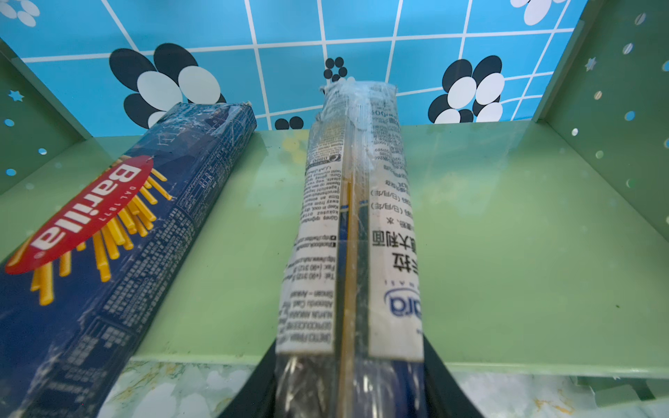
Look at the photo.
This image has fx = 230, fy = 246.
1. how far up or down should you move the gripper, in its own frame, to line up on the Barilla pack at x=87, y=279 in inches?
Up 0.4 in
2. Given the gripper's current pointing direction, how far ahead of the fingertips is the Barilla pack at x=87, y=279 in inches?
0.6 in
